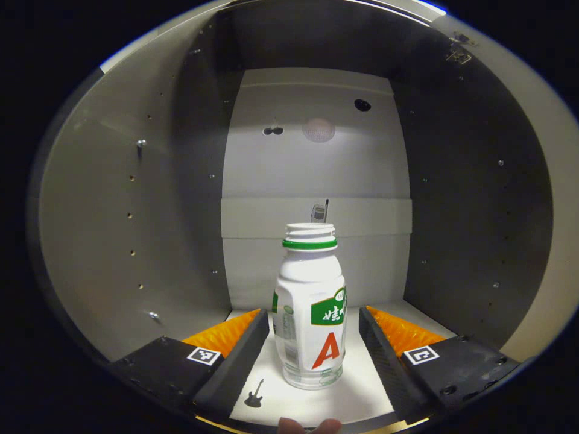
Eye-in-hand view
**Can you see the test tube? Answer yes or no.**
no

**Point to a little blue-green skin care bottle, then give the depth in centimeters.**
No little blue-green skin care bottle in view, so I can't say.

